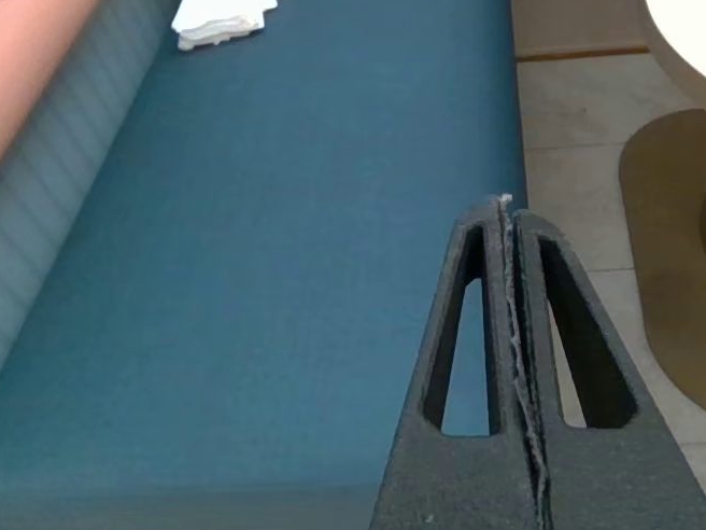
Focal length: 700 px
(1) What's the distance to the spot at pixel (460, 50) from the camera position? Report lengths in cm. Digits only.
Solution: 92.2
(2) What's the distance to the spot at pixel (437, 27) from the camera position? Report lengths in cm. Digits only.
Solution: 96.9
(3) What's the distance to the spot at pixel (265, 430) from the camera position? Report lengths in cm. Digits only.
Solution: 60.8
(4) What's the distance to the spot at pixel (43, 511) from the camera position? Report lengths in cm. Digits only.
Solution: 64.1
(5) What's the distance to the spot at pixel (85, 279) from the camera position? Report lengths in cm. Digits only.
Solution: 78.3
(6) What's the distance to the spot at pixel (677, 177) from the camera position? Report lengths in cm. Digits only.
Solution: 127.8
